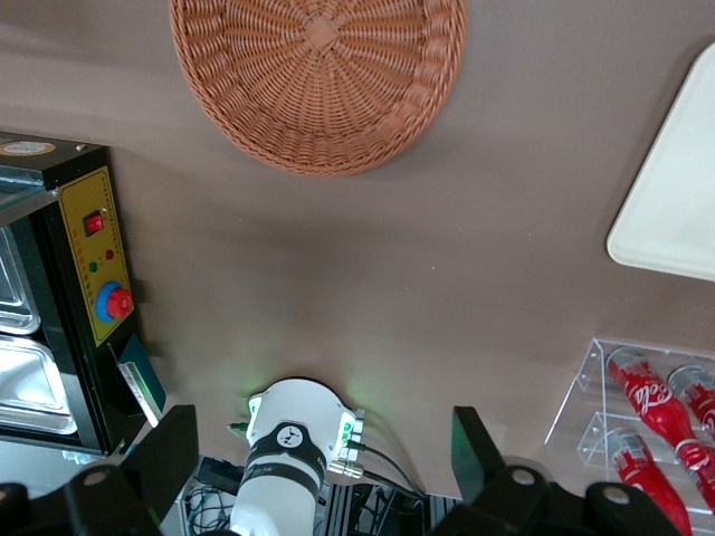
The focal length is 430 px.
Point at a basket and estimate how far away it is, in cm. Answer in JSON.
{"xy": [321, 78], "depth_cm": 48.6}
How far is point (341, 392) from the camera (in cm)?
75.0
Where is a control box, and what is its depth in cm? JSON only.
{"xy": [87, 290], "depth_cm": 55.9}
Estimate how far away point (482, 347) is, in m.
0.671
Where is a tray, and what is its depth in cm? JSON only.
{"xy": [671, 212], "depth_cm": 53.2}
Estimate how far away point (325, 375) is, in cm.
73.4
